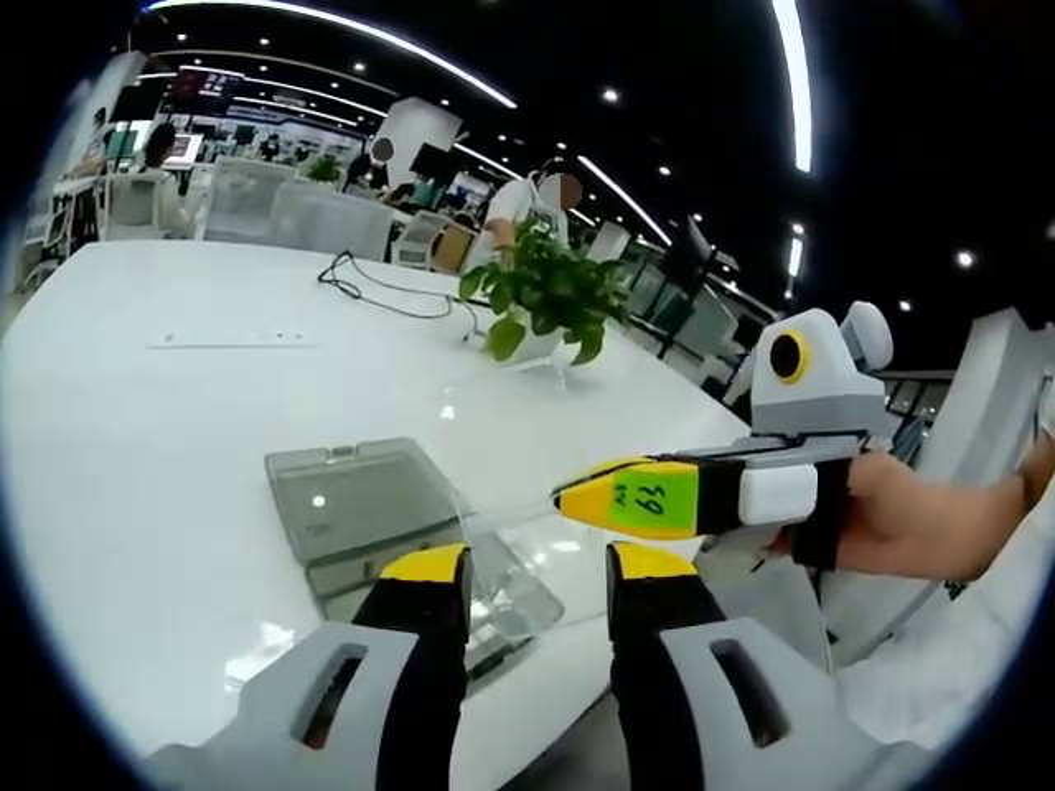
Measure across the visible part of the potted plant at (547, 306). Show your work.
True size ~ 28.7 cm
Endpoints: (470, 272), (604, 332)
Size in pixels = sqrt((604 - 470)**2 + (332 - 272)**2) = 147 px
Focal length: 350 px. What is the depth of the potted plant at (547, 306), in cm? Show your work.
Distance from the camera = focal length * true size / size in pixels = 350 * 28.7 / 147 = 68.3 cm
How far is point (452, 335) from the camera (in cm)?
73.6
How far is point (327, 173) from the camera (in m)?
2.078
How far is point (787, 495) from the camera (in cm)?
9.4
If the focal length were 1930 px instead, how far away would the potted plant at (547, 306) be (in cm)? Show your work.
Distance from the camera = focal length * true size / size in pixels = 1930 * 28.7 / 147 = 376.8 cm
